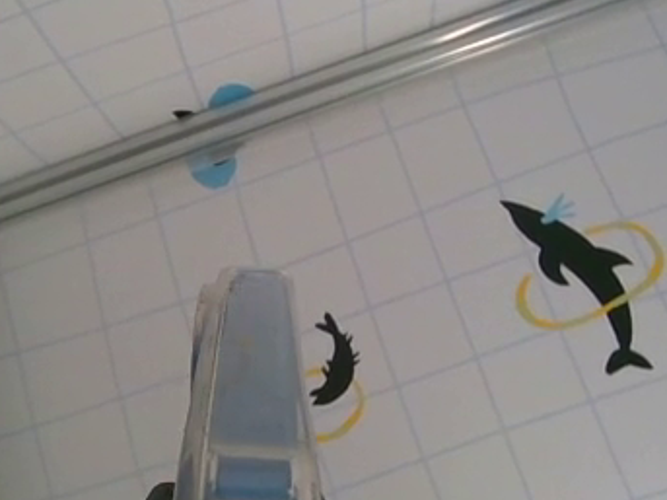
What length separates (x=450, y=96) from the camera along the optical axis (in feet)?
2.54

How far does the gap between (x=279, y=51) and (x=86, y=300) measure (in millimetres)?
305

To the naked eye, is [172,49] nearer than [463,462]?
Yes

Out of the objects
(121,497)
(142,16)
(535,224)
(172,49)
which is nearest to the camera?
(142,16)

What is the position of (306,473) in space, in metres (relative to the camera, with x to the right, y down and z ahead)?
(-0.003, 0.022, 0.075)

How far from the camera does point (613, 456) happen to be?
68.2cm

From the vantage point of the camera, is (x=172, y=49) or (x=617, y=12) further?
(x=617, y=12)

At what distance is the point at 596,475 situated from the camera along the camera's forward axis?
678 millimetres

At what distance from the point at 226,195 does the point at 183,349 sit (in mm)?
158

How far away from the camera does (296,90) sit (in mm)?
754

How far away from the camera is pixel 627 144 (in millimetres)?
754

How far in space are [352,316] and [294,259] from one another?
7.8 centimetres

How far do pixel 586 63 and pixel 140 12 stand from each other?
1.433 ft

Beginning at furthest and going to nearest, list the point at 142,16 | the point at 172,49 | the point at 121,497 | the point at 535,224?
the point at 535,224, the point at 121,497, the point at 172,49, the point at 142,16

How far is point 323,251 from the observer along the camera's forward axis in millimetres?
738

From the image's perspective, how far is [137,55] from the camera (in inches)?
24.84

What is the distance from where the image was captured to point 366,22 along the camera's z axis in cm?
71.3

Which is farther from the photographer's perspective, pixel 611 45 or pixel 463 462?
pixel 611 45

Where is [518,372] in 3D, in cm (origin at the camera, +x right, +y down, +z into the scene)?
(16.1, 10.9, 70.3)

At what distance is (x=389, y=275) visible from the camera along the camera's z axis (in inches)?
28.75

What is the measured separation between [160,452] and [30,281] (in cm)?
22.0

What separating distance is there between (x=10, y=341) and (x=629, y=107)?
63.9 centimetres

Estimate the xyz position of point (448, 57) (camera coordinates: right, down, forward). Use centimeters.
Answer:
(10.8, -18.6, 76.4)
